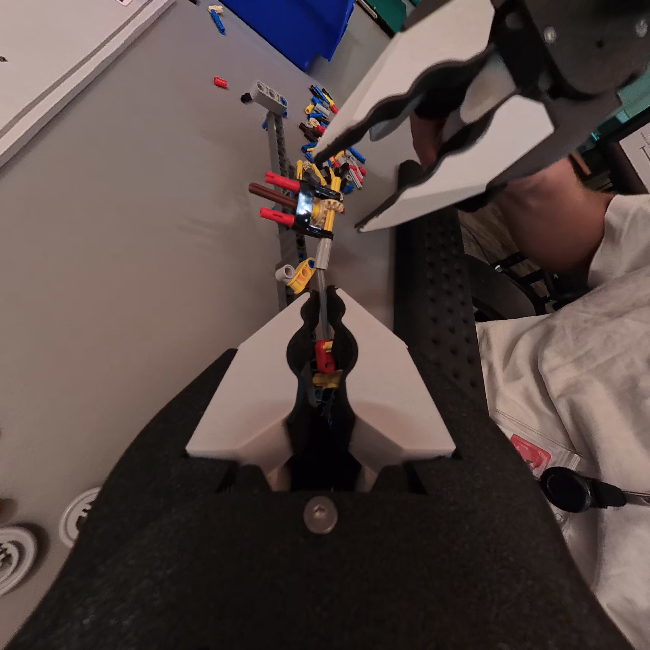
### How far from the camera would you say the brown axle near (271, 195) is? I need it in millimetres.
131mm or so.

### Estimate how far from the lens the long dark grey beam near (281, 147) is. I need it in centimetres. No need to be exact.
Looks like 17cm.

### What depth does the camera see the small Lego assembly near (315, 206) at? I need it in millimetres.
140mm, roughly.

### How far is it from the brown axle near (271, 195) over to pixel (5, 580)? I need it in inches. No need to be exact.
Around 7in, point to point.

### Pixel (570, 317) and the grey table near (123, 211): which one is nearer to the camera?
The nearer one is the grey table near (123, 211).

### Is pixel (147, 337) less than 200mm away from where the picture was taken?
Yes

